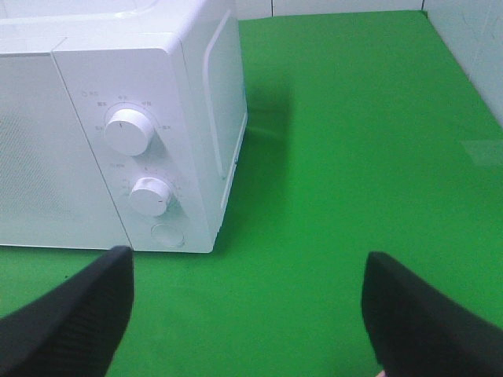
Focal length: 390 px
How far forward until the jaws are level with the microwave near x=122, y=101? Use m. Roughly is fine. 0.22 m
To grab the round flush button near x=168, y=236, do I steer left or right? left
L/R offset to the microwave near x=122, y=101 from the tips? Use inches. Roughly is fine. left 4 in
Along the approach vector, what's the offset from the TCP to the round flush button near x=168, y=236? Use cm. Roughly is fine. 27 cm
